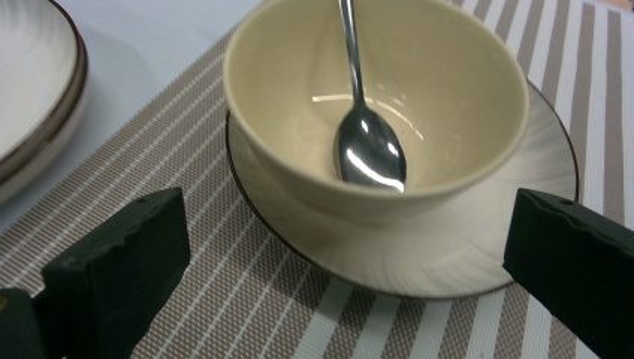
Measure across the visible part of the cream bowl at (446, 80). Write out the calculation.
Actual span ≈ 10.9 cm
Edge pixels: (231, 110), (527, 110)
Span in the image = 527 - 231 = 296 px
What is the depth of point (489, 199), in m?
0.18
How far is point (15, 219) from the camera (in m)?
0.16
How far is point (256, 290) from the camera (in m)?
0.15
